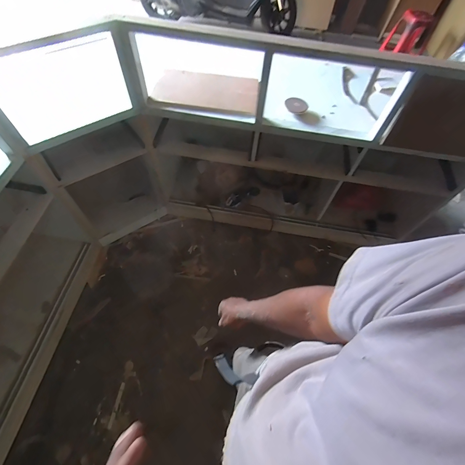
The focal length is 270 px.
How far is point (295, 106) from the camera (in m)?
1.062
